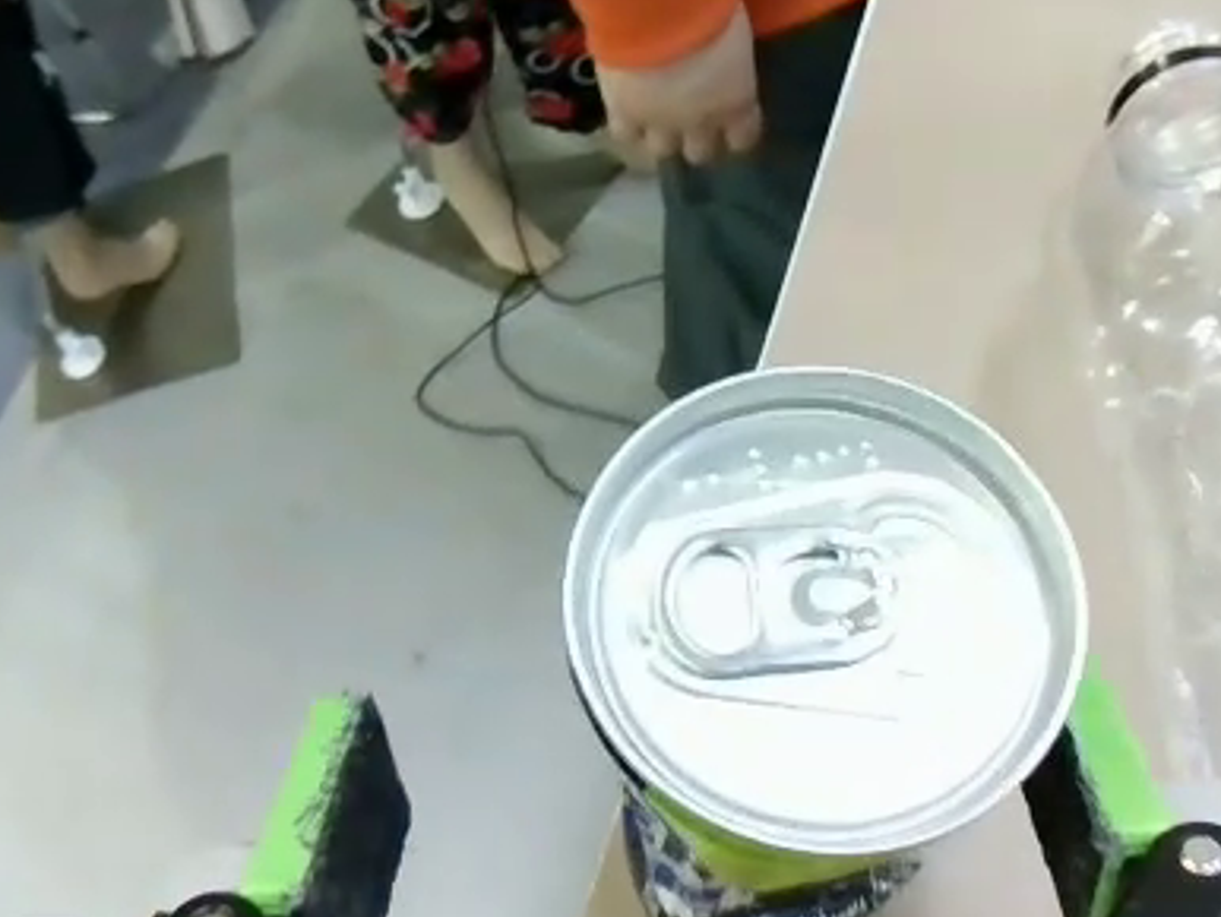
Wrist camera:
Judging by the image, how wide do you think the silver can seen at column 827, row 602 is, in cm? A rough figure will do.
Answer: Approximately 5 centimetres
